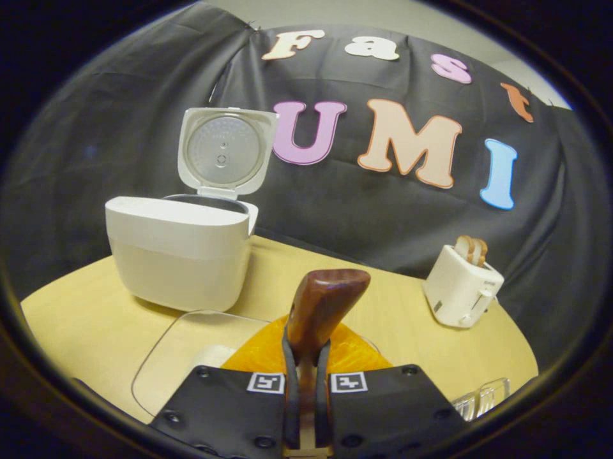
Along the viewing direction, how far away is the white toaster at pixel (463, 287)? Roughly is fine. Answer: Seen from the camera, the white toaster at pixel (463, 287) lies at a depth of 33 cm.
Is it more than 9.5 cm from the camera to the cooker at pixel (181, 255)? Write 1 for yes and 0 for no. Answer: 1
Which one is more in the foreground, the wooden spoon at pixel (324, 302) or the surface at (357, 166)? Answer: Looking at the wooden spoon at pixel (324, 302) and the surface at (357, 166), the camera sits closer to the wooden spoon at pixel (324, 302).
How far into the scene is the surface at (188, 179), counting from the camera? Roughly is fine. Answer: The distance between the lens and the surface at (188, 179) is 44 cm.
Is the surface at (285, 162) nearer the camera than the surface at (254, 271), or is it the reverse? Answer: Of the surface at (254, 271) and the surface at (285, 162), the one nearer the lens is the surface at (254, 271).
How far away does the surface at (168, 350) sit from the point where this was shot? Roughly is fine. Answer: The camera sees the surface at (168, 350) at a depth of 19 cm.
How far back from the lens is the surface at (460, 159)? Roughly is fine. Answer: Along the camera's viewing axis, the surface at (460, 159) is 55 cm out.
